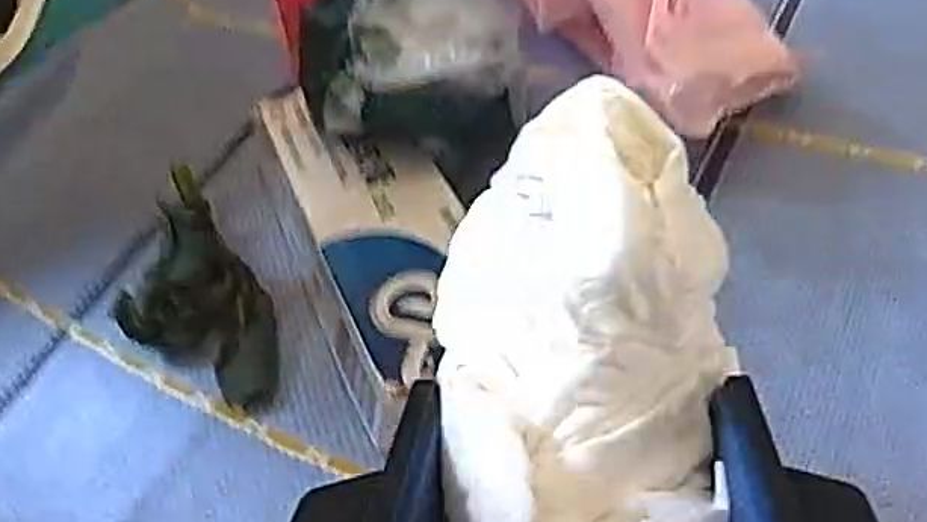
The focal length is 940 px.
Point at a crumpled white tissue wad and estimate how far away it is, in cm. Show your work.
Pixel: (587, 341)
Edge pixels: (442, 419), (710, 404)
Size in the image = √((710 - 442)² + (419 - 404)²) = 268 px
Real size ≈ 3.3 cm
Depth = focal length · real size / size in the image = 940 · 3.3 / 268 = 11.6 cm
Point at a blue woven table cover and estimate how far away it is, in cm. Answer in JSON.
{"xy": [905, 250], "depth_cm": 25.6}
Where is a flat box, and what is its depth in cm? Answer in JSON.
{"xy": [360, 235], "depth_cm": 24.1}
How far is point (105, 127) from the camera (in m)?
0.33
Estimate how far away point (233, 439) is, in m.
0.23
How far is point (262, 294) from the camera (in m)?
0.26
